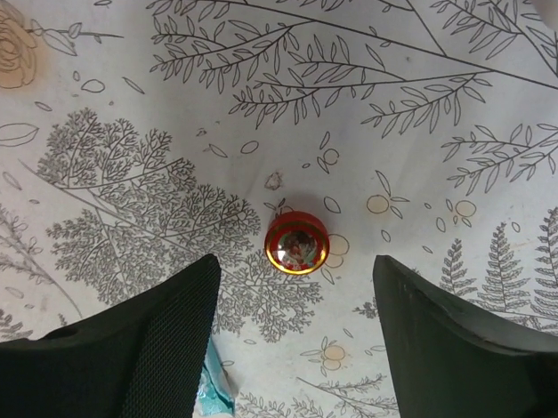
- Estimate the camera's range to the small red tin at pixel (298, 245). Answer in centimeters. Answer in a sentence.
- In this image, the depth of the small red tin at pixel (298, 245) is roughly 15.0 centimeters.
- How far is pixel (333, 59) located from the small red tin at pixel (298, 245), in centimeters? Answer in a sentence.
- The distance of pixel (333, 59) from the small red tin at pixel (298, 245) is about 6.8 centimeters.
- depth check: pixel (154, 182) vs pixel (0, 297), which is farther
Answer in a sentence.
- Of pixel (154, 182) and pixel (0, 297), the more distant from the viewpoint is pixel (0, 297).
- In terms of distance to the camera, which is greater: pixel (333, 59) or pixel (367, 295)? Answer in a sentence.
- Measured from the camera, the farther of pixel (333, 59) and pixel (367, 295) is pixel (367, 295).
